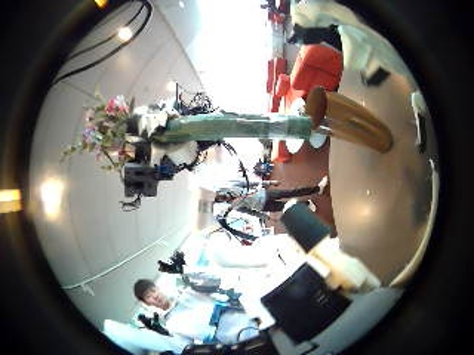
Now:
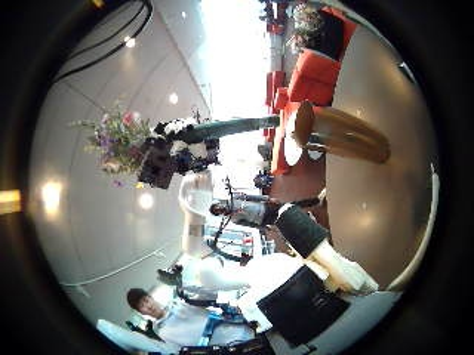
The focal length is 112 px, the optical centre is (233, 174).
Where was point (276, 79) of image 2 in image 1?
[277, 66]
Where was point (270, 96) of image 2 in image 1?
[271, 83]
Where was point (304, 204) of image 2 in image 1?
[304, 193]
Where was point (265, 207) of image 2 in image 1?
[266, 195]
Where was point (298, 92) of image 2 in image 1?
[301, 80]
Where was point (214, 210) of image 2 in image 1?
[215, 197]
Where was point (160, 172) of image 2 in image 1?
moved
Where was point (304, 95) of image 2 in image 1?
[307, 83]
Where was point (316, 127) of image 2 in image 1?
[328, 111]
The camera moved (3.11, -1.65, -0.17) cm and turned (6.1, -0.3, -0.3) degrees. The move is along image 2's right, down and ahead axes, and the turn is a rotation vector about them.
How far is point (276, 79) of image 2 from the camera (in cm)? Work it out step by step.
In image 1: (277, 66)
Lens distortion: too large to triangulate
Depth by eye ≈ 293.4 cm
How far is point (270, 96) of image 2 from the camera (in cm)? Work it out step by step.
In image 1: (271, 83)
Lens distortion: too large to triangulate
Depth by eye ≈ 371.7 cm
